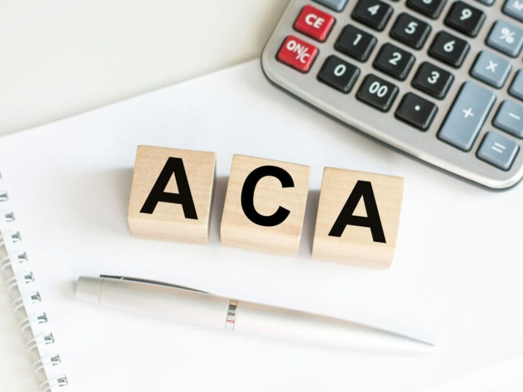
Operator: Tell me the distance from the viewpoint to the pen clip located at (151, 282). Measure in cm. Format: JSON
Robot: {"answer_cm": 37.7}
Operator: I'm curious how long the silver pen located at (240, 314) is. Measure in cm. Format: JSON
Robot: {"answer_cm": 13.6}
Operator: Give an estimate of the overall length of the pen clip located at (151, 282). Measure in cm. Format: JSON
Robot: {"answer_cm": 4.2}
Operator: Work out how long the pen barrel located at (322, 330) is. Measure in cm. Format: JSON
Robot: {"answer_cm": 7.5}
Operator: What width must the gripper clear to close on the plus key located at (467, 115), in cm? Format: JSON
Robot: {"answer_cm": 1.4}
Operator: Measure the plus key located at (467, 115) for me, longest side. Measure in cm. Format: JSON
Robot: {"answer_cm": 2.6}
